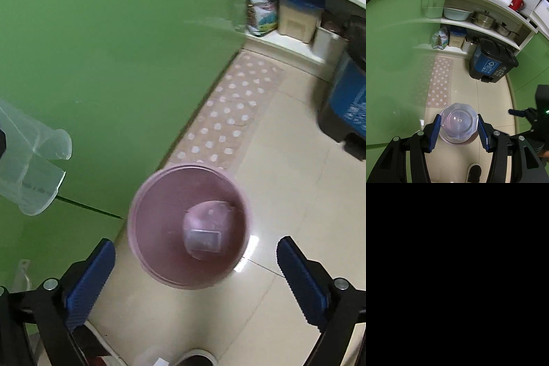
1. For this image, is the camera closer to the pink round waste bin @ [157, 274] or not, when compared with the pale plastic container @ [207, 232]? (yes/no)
yes
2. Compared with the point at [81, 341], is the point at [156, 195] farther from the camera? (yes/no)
no
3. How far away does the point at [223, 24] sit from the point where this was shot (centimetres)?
51.1 centimetres
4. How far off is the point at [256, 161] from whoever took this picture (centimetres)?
63.5 centimetres
